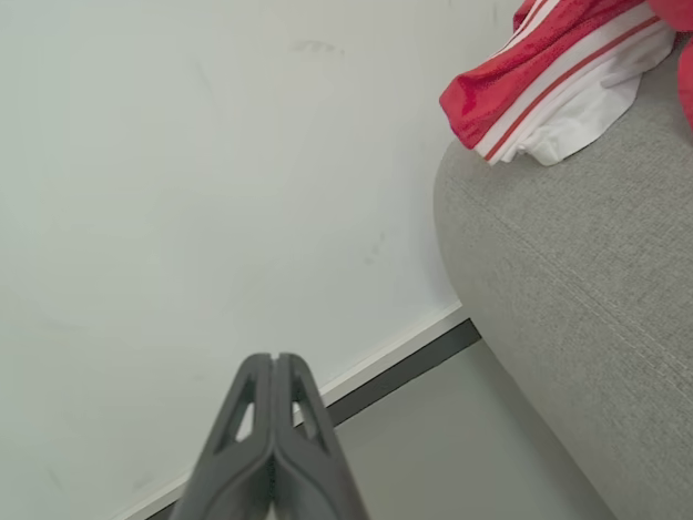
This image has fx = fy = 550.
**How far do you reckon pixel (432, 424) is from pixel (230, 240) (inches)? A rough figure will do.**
13

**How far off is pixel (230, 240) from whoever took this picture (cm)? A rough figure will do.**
62

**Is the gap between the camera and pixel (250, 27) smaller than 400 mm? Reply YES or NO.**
NO

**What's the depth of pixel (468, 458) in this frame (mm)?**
623

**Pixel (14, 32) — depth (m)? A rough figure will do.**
0.49

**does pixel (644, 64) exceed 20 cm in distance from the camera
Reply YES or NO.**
YES

